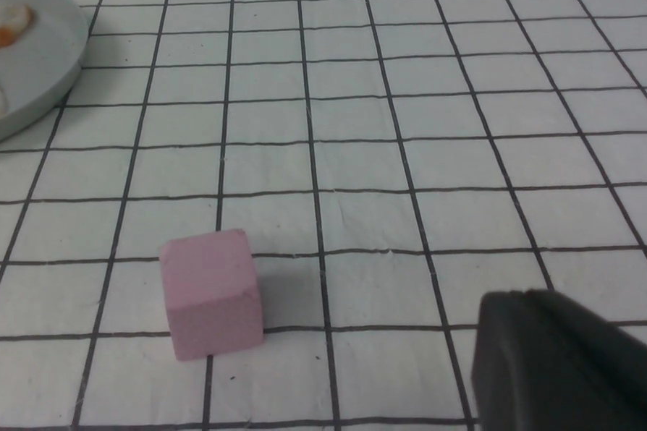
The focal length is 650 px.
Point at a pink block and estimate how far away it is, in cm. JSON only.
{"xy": [208, 267], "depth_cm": 24.6}
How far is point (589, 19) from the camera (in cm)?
43.4
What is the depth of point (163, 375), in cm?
25.6
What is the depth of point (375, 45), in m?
0.422
